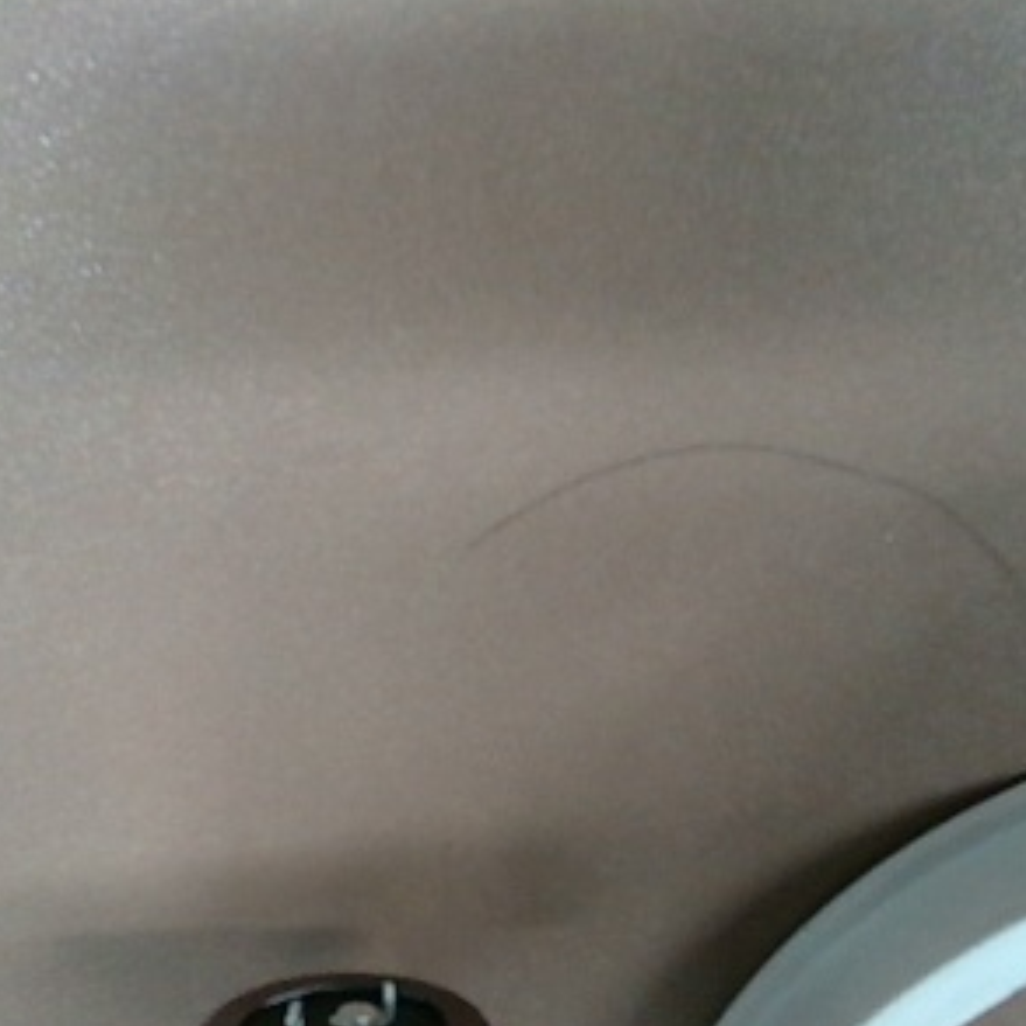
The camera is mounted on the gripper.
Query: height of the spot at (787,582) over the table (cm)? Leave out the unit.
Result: 0.0
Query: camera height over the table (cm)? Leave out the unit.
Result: 14.9
